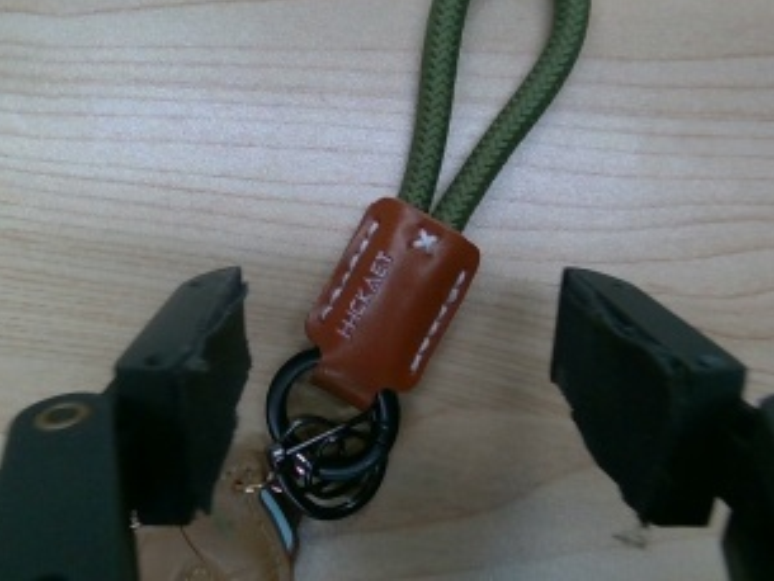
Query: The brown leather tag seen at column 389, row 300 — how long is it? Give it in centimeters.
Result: around 3.8 cm
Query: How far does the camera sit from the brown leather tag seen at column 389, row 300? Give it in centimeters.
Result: around 10.5 cm
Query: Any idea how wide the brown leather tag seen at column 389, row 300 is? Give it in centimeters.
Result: around 2.5 cm
